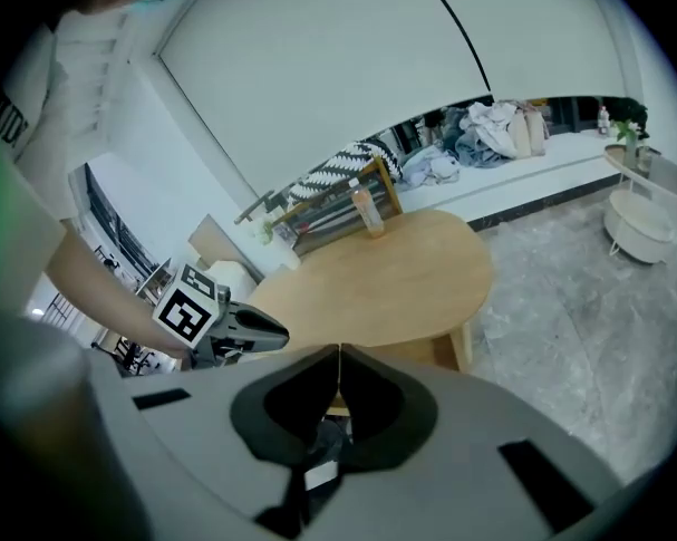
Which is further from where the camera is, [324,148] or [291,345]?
[324,148]

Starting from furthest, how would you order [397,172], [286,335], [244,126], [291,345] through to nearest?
[244,126]
[397,172]
[291,345]
[286,335]

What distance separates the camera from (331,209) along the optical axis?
1.311 metres

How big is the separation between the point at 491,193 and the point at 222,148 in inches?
74.05

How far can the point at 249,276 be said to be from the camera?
1466mm

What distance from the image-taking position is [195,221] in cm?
128.5

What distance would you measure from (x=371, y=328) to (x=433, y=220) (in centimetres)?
41.2

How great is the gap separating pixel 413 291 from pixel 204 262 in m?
2.159

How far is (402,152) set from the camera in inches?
44.56

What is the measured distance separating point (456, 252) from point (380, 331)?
0.913 feet

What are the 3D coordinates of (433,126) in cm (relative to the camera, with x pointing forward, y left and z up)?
(96.3, -73.0, 110.9)

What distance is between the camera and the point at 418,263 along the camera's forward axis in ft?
1.412

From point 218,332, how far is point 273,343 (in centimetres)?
8.5

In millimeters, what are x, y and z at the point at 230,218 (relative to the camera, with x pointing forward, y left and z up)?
(1191, 862, 413)

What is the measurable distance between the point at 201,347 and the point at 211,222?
4.974ft

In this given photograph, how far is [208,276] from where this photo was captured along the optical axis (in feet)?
0.733

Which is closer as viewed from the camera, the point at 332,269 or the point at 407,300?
the point at 407,300

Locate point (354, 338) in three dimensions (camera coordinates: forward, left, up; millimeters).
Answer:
(382, -36, -159)

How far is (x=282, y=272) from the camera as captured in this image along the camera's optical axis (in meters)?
0.860

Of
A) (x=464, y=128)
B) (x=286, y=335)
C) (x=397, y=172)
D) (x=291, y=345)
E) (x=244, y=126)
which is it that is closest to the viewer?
(x=286, y=335)

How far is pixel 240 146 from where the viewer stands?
3.201ft

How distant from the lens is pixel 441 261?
39.4cm

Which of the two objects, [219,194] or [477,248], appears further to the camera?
[219,194]
